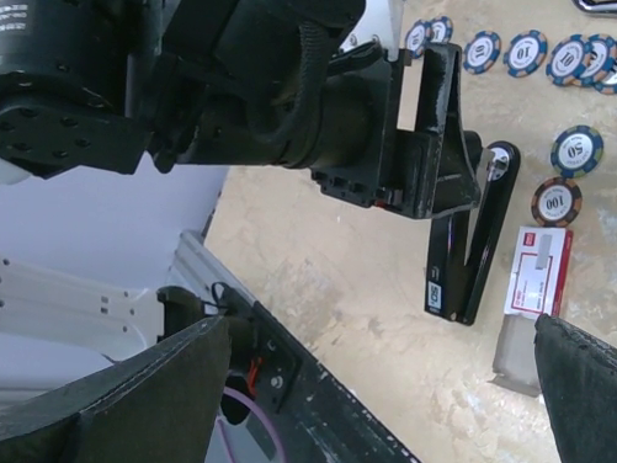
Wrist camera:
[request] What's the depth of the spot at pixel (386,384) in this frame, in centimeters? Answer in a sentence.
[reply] From the lens, the spot at pixel (386,384) is about 48.4 cm away.
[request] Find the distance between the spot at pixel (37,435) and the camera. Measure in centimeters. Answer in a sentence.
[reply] The spot at pixel (37,435) lies at roughly 7.2 cm from the camera.
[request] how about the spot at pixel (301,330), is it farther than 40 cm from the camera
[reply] yep
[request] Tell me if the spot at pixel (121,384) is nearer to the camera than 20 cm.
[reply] yep
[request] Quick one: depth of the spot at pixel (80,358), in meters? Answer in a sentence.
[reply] Seen from the camera, the spot at pixel (80,358) lies at a depth of 0.866 m.
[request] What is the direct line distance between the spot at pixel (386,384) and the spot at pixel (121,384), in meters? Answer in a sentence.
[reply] The straight-line distance between the spot at pixel (386,384) and the spot at pixel (121,384) is 0.418 m.
